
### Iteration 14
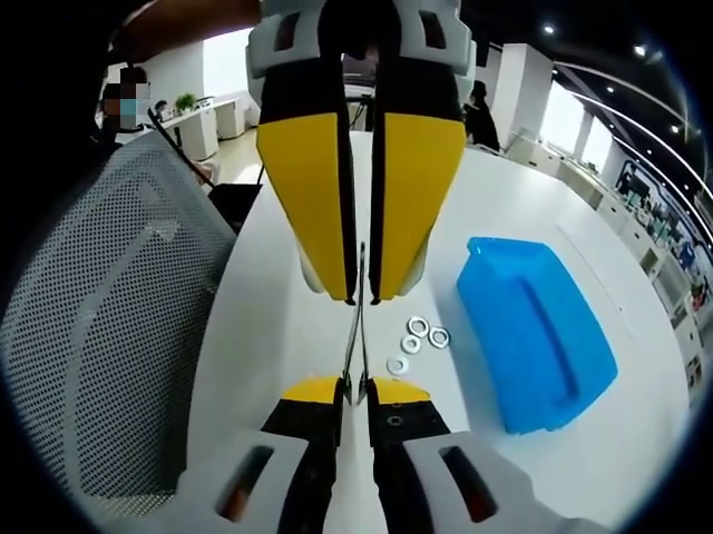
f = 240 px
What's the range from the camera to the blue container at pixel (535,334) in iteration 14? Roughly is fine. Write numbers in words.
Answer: eighteen centimetres
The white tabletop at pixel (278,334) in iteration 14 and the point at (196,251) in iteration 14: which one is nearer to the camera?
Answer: the white tabletop at pixel (278,334) in iteration 14

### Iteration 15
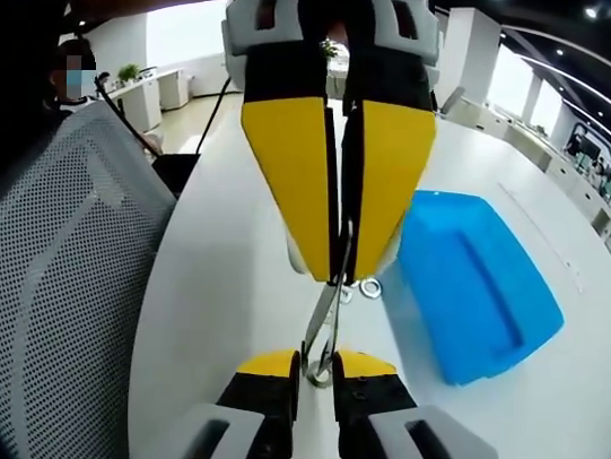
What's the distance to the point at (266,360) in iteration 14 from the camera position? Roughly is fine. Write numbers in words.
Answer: fifteen centimetres
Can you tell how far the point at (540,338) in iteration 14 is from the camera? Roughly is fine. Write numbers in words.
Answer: seventeen centimetres
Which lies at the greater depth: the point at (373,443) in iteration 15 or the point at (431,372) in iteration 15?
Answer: the point at (431,372) in iteration 15
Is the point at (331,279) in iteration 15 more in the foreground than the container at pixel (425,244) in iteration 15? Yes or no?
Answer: yes
